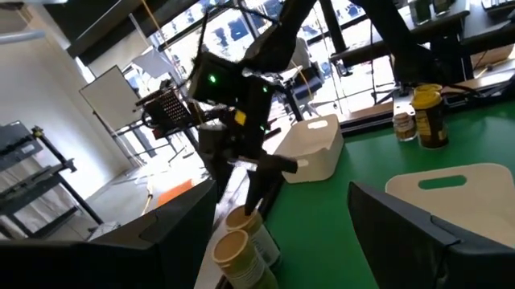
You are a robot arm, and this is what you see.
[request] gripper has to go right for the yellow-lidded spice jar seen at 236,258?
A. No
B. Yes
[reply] A.
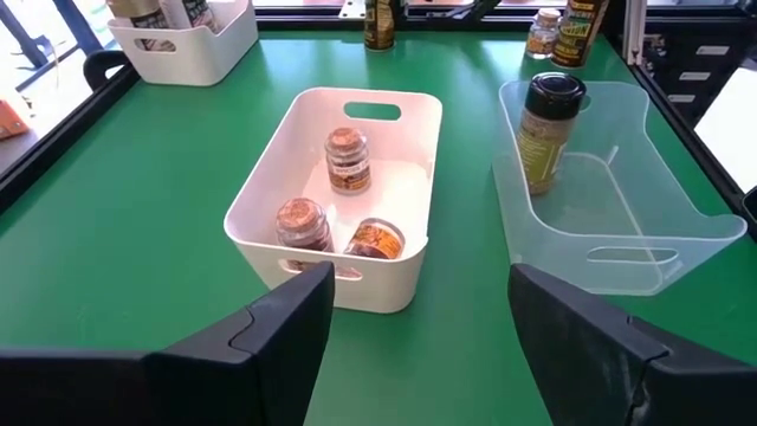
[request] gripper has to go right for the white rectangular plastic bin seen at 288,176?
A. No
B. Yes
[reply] A.
